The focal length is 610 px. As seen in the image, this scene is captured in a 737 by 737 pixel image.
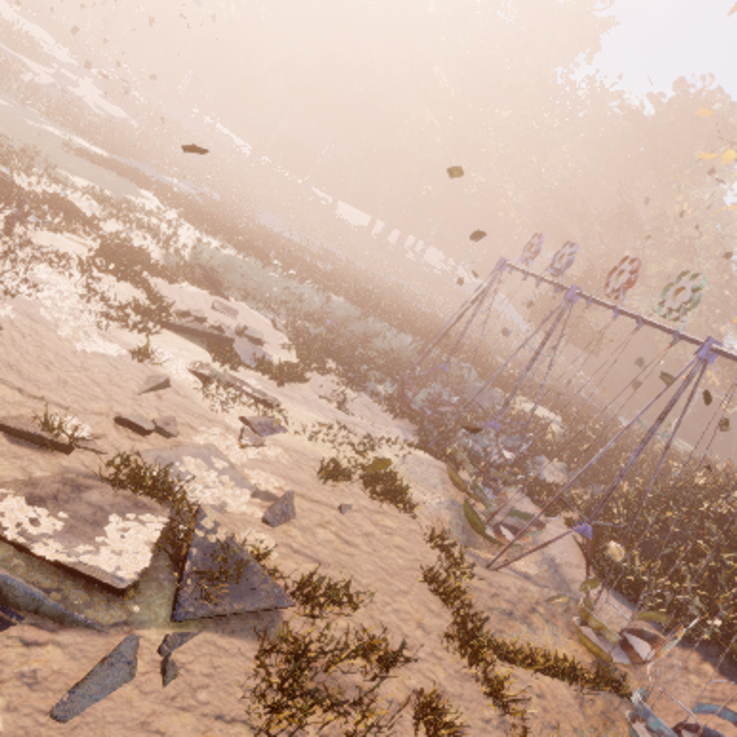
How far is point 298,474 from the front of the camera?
1239 cm

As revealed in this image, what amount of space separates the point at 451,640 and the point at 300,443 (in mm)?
6185

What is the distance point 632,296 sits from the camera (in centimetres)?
6645

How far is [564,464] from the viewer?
2564cm

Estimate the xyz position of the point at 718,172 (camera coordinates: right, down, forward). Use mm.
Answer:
(31106, -16904, 55392)

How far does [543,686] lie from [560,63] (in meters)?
80.0

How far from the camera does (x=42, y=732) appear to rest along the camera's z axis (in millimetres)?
5010

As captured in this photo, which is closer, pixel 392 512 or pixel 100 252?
pixel 392 512

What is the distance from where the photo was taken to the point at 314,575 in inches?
361

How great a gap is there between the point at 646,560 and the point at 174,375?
13.7m

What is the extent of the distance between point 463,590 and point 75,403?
294 inches

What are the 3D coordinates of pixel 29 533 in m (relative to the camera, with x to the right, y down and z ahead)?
(-3.85, 1.92, 6.97)

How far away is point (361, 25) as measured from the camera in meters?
63.4

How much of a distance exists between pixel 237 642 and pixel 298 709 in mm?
1232

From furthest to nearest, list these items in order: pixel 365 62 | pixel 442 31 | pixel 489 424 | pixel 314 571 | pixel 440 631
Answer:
pixel 442 31, pixel 365 62, pixel 489 424, pixel 440 631, pixel 314 571

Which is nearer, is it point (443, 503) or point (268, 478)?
point (268, 478)

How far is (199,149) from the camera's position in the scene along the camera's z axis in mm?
8063

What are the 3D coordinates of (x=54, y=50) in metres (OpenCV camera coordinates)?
(-25.36, -25.22, 55.40)

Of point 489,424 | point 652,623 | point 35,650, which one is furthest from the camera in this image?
point 489,424

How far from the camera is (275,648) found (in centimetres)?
712

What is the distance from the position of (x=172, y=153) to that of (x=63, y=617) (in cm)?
5401

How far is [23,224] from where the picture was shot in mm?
18225

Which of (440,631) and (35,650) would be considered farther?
(440,631)
